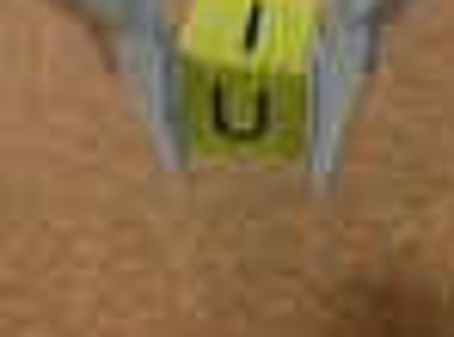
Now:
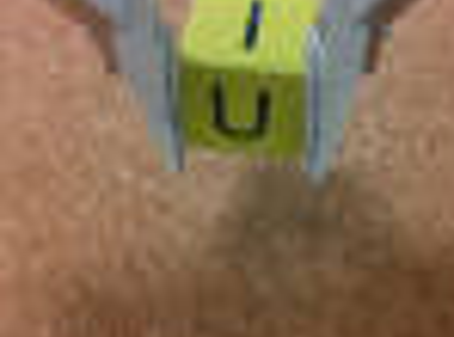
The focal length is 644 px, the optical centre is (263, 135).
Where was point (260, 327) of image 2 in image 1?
[146, 243]
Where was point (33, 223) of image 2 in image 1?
[11, 186]
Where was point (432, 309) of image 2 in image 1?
[255, 227]
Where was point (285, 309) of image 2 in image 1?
[163, 232]
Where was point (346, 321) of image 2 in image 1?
[200, 237]
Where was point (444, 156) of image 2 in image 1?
hidden
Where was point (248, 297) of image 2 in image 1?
[141, 225]
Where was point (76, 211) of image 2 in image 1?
[39, 177]
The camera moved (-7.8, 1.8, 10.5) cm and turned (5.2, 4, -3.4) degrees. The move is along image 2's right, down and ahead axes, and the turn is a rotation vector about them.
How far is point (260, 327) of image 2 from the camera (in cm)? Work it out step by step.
Match in image 1: (146, 243)
Lens distortion: small
Without the rotation = (146, 243) rotated by (-5.2, -4, 3.4) degrees = (88, 298)
Parallax in x = 88 − 260 = -172 px
Pixels from centre = 88 − 263 = -175 px
Depth = (focal length × move right − pixels from centre × move ahead) / parallax = (644 × (-7.8) − (-175) × 10.5) / (-172) = (-5023.2 − (-1837.5)) / (-172) = -3185.7 / (-172) = 18.5 cm
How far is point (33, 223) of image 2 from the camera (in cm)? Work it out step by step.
Match in image 1: (11, 186)
Lens distortion: small
Without the rotation = (11, 186) rotated by (-5.2, -4, 3.4) degrees = (-50, 231)
Parallax in x = -50 − 33 = -83 px
Pixels from centre = -50 − 263 = -313 px
Depth = (focal length × move right − pixels from centre × move ahead) / parallax = (644 × (-7.8) − (-313) × 10.5) / (-83) = (-5023.2 − (-3286.5)) / (-83) = -1736.7 / (-83) = 20.9 cm
